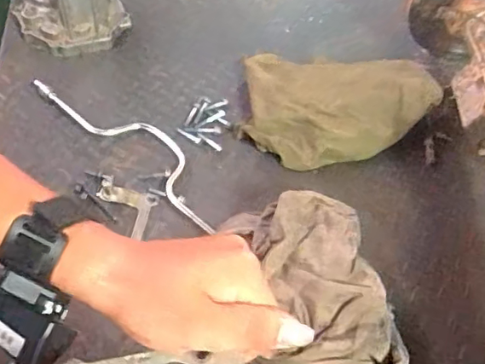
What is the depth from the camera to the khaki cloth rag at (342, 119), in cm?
86.6
